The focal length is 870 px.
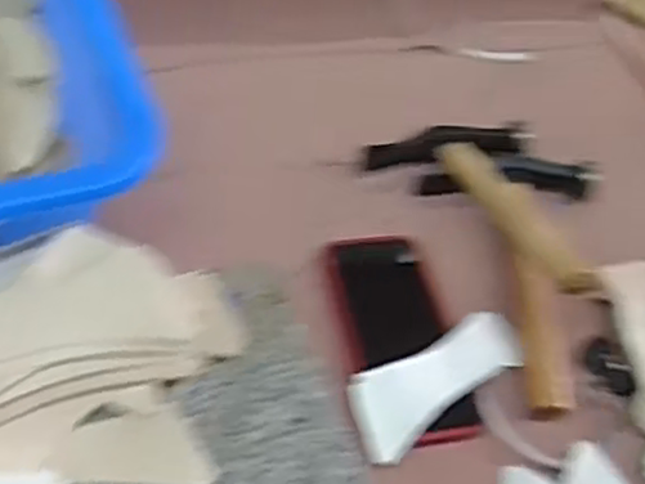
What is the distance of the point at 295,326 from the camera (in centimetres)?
60.5

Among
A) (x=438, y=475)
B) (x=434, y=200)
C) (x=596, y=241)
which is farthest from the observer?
(x=596, y=241)

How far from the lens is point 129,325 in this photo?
1.662 ft

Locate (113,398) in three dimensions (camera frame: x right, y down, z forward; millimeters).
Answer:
(-122, 92, 508)

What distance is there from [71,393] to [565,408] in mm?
317

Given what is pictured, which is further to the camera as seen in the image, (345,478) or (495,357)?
(495,357)

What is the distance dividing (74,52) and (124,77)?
0.198 feet

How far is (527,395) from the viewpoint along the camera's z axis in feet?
1.931

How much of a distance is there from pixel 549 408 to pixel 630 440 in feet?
0.187

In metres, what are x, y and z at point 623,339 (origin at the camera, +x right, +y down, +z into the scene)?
(0.215, 0.069, 0.626)

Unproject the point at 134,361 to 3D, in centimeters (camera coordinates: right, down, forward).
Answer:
(-11.0, 7.0, 50.9)

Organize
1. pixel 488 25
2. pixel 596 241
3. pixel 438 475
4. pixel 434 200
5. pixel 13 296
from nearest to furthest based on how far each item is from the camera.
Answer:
1. pixel 13 296
2. pixel 438 475
3. pixel 434 200
4. pixel 596 241
5. pixel 488 25

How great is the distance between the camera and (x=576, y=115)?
81.3 cm

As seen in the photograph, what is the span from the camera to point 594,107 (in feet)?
2.649

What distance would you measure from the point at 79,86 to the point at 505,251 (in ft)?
1.099

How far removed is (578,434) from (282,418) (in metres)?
0.194

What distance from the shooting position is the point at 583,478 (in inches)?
21.54

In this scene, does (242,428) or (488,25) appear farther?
(488,25)

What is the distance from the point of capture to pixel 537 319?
615 mm

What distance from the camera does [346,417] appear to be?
554 mm

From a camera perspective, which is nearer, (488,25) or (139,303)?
(139,303)

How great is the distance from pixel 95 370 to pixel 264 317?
0.453 feet

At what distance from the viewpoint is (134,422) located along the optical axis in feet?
1.682
